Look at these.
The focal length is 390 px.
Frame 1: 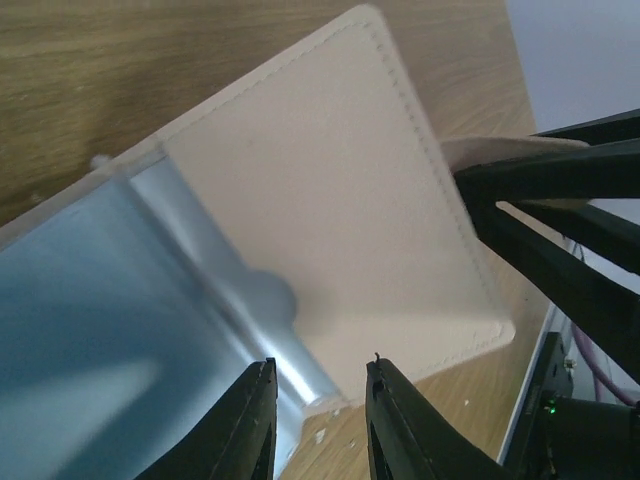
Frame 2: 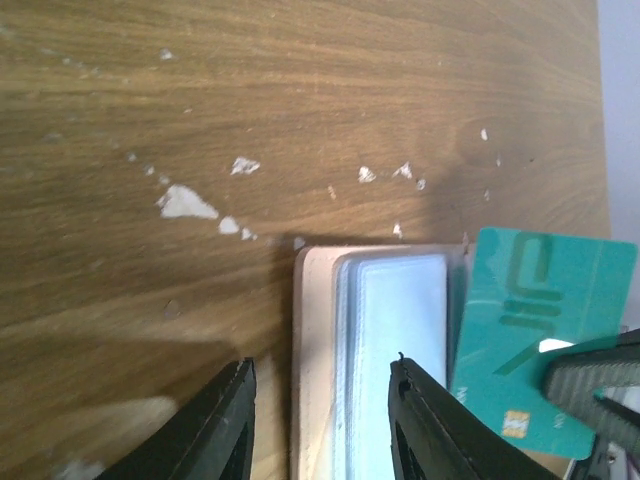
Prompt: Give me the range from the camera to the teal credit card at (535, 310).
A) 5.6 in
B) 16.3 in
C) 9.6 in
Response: A

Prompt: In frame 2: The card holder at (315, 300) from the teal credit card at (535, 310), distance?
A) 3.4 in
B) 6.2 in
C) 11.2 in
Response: A

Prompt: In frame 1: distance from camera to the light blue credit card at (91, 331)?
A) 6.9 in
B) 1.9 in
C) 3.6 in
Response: C

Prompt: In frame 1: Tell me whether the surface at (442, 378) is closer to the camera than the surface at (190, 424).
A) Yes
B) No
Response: B

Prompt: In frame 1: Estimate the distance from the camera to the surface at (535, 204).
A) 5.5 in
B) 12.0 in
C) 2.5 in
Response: A

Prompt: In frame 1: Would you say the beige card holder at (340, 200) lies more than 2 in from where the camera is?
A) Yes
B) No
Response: A

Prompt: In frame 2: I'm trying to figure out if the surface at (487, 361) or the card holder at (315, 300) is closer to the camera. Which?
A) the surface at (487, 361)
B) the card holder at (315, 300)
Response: B

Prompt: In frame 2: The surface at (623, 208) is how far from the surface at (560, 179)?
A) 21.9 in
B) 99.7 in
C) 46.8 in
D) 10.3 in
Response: D

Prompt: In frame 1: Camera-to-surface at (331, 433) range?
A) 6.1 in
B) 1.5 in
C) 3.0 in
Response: A

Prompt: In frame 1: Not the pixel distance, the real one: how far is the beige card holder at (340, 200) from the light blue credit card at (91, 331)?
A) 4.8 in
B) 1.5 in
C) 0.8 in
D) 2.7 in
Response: D

